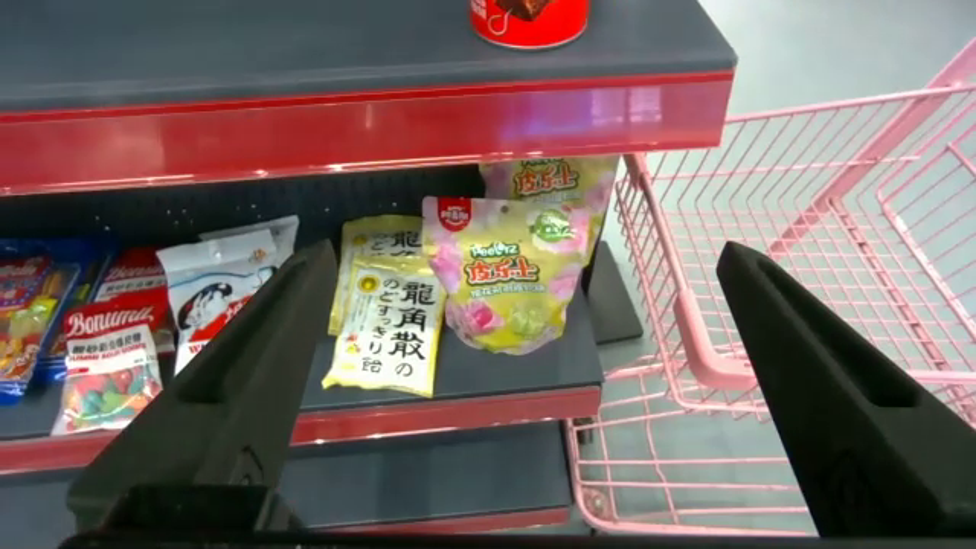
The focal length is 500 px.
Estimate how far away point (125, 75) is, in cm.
25.4
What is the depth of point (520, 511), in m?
0.887
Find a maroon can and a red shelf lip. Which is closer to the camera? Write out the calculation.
Maroon can: pixel (520, 23), depth ≈ 25.7 cm
Red shelf lip: pixel (38, 455), depth ≈ 56.9 cm
Depths: 25.7 < 56.9
Closer to the camera: maroon can
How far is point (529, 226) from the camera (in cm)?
52.3
